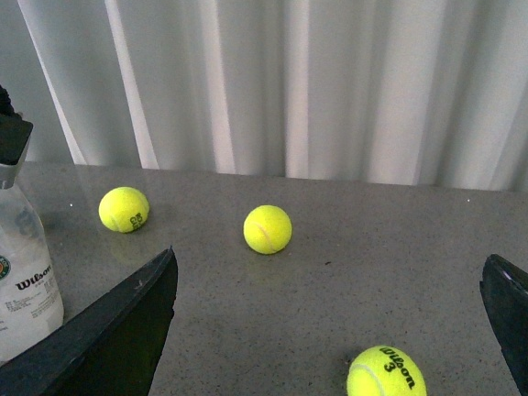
Input: Test item: indicate whether the tennis ball at pixel (381, 372) is located left or right of the gripper.
Output: Right.
Input: How much does the wrist need to advance for the fingertips to be even with the tennis ball at pixel (381, 372)?
Output: 4.1 inches.
Input: Up or down relative to the camera picture to get the arm pointing at the tennis ball at pixel (381, 372)?
Output: Down.
